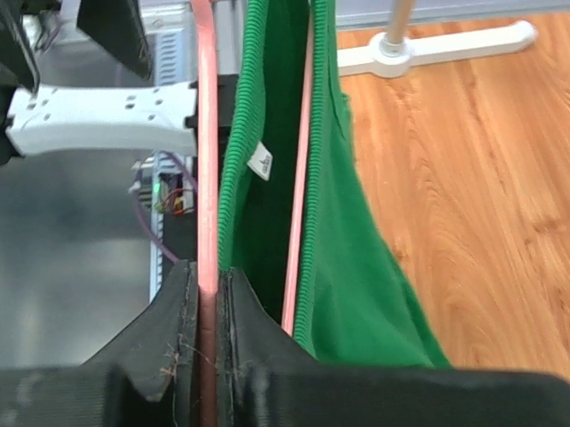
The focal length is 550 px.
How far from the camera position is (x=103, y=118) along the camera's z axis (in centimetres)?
52.4

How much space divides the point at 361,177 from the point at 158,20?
0.388 meters

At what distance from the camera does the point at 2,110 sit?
0.524m

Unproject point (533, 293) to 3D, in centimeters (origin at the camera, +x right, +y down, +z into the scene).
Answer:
(25.3, 8.2, 60.4)

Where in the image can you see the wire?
(204, 158)

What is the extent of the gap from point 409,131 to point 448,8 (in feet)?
0.862

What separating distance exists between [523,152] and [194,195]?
39.2cm

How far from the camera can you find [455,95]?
2.395 ft

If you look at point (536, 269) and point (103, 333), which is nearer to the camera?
point (103, 333)

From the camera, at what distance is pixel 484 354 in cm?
57.1

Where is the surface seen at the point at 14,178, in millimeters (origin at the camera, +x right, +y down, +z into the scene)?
(-341, -44, 654)

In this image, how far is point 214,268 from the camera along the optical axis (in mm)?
128

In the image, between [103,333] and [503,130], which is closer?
[103,333]

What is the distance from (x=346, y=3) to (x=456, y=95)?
230mm

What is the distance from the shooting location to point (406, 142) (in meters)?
0.694

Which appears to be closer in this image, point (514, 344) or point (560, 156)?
point (514, 344)

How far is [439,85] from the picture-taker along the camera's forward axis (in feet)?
2.420

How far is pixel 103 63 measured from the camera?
752 millimetres
